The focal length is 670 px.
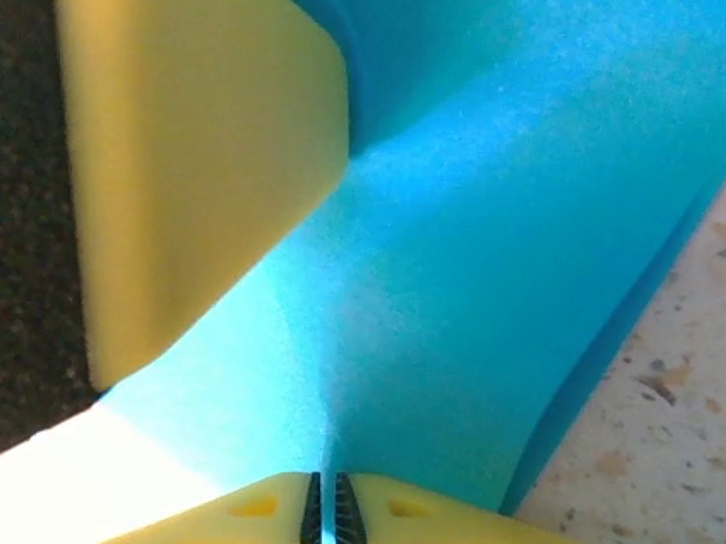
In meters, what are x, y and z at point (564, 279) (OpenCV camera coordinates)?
(0.021, 0.001, 0.071)

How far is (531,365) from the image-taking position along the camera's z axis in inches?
2.99

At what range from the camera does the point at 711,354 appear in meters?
0.07

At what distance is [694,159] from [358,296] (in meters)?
0.04

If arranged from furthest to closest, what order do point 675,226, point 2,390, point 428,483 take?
point 428,483
point 675,226
point 2,390

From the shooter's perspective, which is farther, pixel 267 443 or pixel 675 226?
pixel 267 443

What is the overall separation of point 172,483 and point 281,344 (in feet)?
0.13

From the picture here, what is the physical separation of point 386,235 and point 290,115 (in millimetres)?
23

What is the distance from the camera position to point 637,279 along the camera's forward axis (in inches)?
2.69

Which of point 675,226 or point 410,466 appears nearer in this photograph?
point 675,226

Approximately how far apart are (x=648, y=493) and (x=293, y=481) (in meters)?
0.04

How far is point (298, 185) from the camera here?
0.208 feet

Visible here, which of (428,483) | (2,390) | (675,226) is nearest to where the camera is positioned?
(2,390)

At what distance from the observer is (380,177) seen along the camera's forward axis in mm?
77

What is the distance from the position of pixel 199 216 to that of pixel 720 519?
0.06 metres

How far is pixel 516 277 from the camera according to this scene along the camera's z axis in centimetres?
7.4

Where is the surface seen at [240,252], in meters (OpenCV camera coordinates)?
(-0.010, -0.002, 0.055)

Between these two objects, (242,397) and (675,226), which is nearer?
(675,226)

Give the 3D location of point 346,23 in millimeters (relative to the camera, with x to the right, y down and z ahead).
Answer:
(-2, -28, 73)

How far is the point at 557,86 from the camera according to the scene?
65mm

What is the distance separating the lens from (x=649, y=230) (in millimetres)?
66

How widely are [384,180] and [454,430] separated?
3.2 centimetres

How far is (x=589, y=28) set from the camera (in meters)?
0.06
